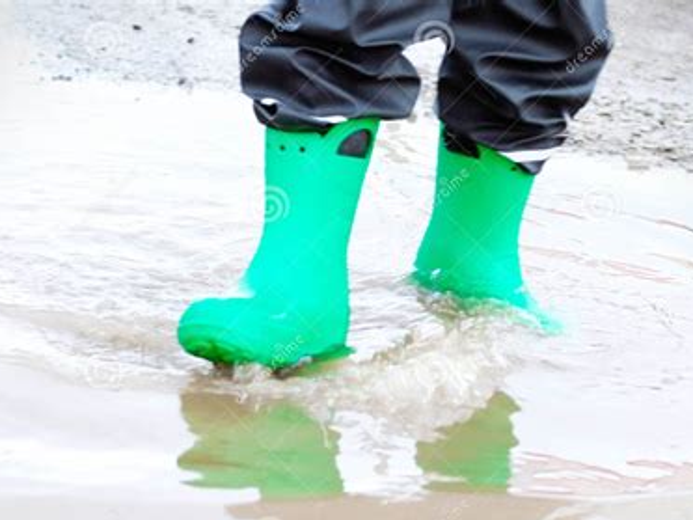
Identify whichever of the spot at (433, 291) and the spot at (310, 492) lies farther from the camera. spot at (433, 291)
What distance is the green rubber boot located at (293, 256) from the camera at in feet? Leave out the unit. 5.6
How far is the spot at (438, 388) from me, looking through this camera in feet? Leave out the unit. 5.6
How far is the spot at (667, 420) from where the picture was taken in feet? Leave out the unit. 5.5
